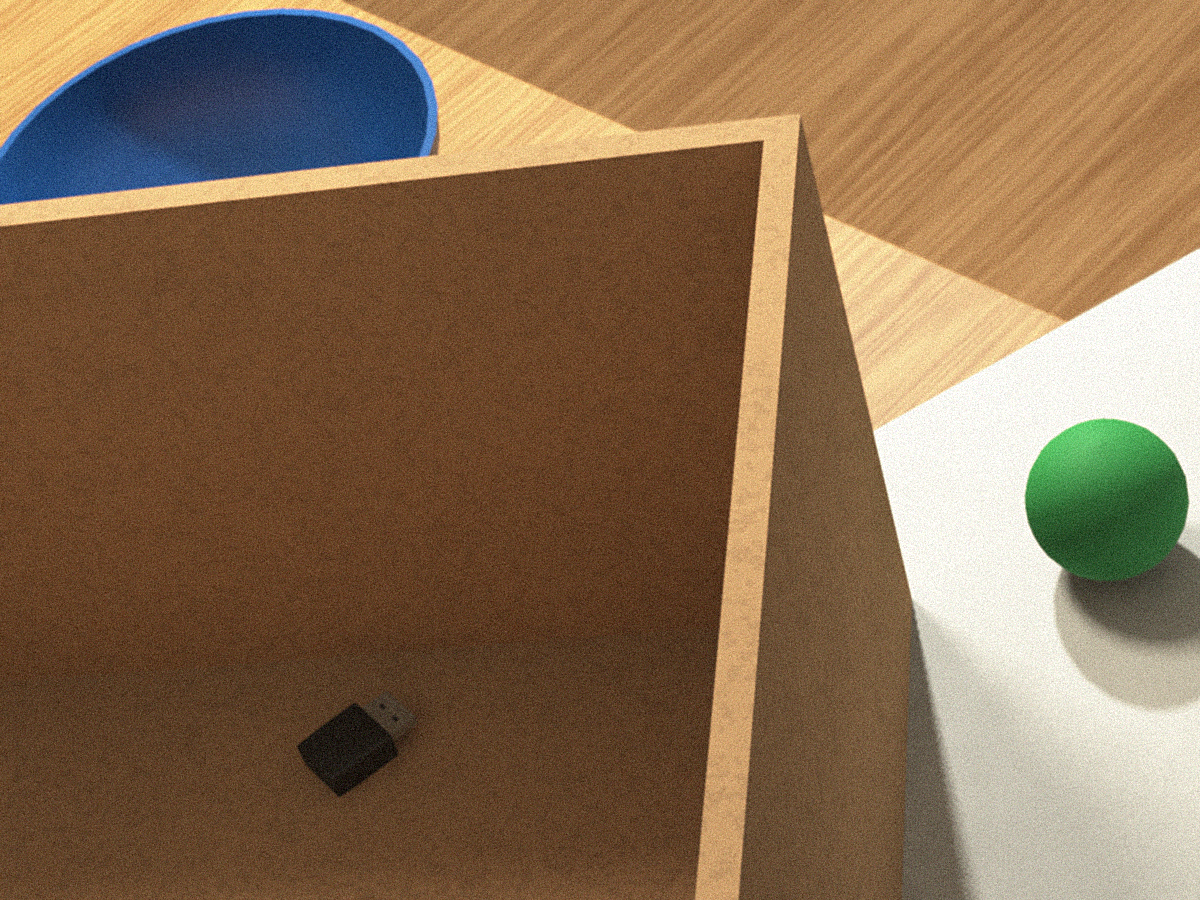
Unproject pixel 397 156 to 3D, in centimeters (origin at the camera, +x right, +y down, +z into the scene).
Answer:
(-6.5, -9.4, 98.6)

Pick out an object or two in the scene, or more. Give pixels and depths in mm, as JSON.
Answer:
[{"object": "ball", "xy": [1106, 499], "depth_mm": 792}]

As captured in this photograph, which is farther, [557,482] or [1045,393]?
[1045,393]

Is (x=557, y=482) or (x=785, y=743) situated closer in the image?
(x=785, y=743)

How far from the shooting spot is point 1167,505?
79.6cm

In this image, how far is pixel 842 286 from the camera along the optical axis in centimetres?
93.1

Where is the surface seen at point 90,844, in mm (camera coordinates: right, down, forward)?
(-137, 106, 833)

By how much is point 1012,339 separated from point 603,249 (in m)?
0.197

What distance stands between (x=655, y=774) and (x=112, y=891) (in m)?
0.148

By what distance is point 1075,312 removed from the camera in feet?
5.801

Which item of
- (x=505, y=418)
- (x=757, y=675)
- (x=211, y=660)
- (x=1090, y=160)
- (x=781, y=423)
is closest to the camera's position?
(x=757, y=675)

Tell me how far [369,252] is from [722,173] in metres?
0.091

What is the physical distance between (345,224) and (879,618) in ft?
0.540

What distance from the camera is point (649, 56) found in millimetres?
2027

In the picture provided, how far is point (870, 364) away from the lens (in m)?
0.905

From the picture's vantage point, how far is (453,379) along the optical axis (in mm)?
779

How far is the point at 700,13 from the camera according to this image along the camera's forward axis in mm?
2047

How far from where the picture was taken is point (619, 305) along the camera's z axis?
755 millimetres
